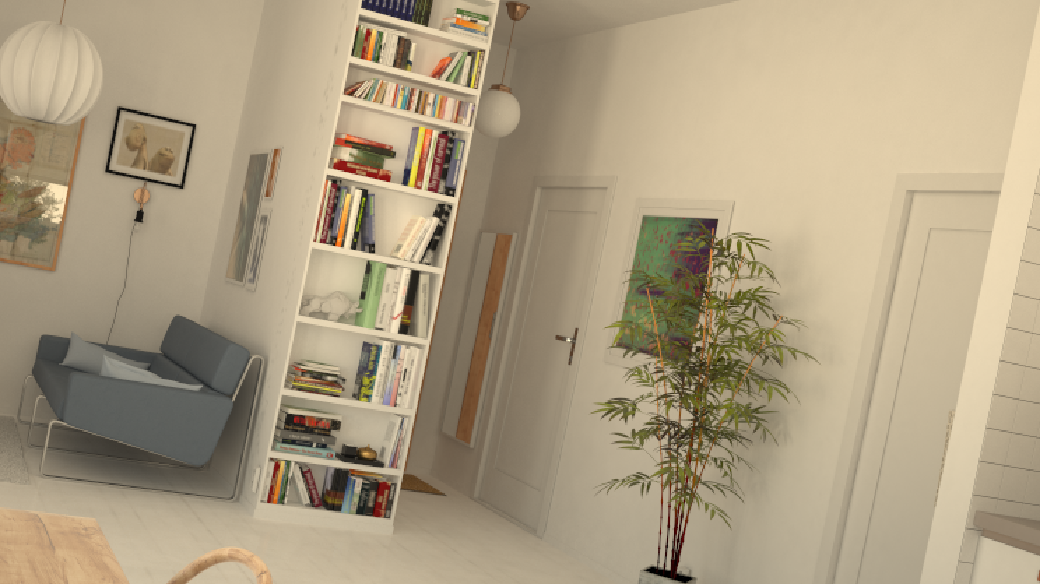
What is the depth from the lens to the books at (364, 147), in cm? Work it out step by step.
Edge pixels: (335, 137), (395, 152)
Actual size across the view ≈ 30.1 cm
Size in pixels = sqrt((395 - 335)^2 + (152 - 137)^2) = 62 px
Focal length ≈ 1240 px
Depth = focal length * actual size / size in pixels = 1240 * 30.1 / 62 = 602.0 cm
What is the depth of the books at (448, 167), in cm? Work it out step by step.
Edge pixels: (453, 136), (441, 193)
Actual size across the view ≈ 29.3 cm
Size in pixels = sqrt((453 - 441)^2 + (193 - 136)^2) = 58 px
Depth = focal length * actual size / size in pixels = 1240 * 29.3 / 58 = 626.4 cm
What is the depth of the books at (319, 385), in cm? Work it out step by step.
Edge pixels: (287, 384), (344, 390)
Actual size across the view ≈ 28.4 cm
Size in pixels = sqrt((344 - 287)^2 + (390 - 384)^2) = 57 px
Depth = focal length * actual size / size in pixels = 1240 * 28.4 / 57 = 617.8 cm
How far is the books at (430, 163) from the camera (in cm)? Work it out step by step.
Edge pixels: (435, 133), (423, 189)
Actual size across the view ≈ 28.8 cm
Size in pixels = sqrt((435 - 423)^2 + (189 - 133)^2) = 57 px
Depth = focal length * actual size / size in pixels = 1240 * 28.8 / 57 = 626.5 cm
